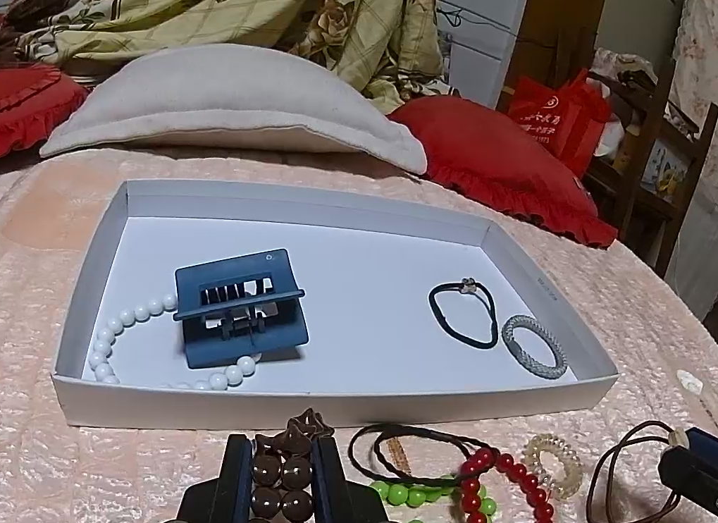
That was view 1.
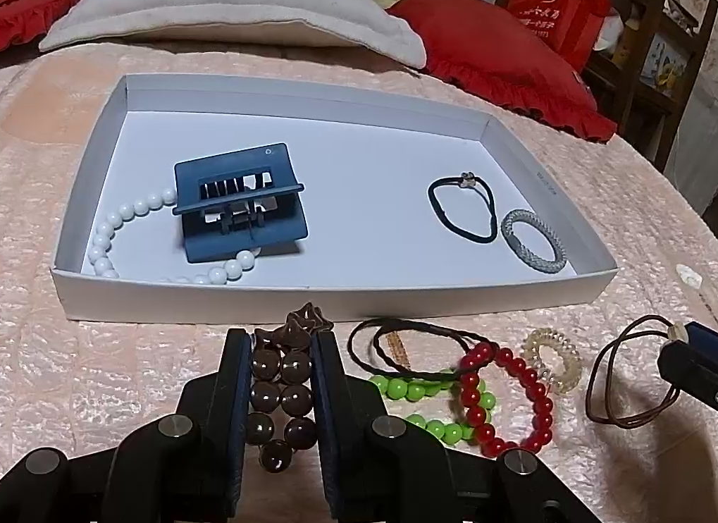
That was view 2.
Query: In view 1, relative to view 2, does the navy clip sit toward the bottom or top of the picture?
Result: Bottom.
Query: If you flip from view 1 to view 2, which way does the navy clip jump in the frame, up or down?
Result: Up.
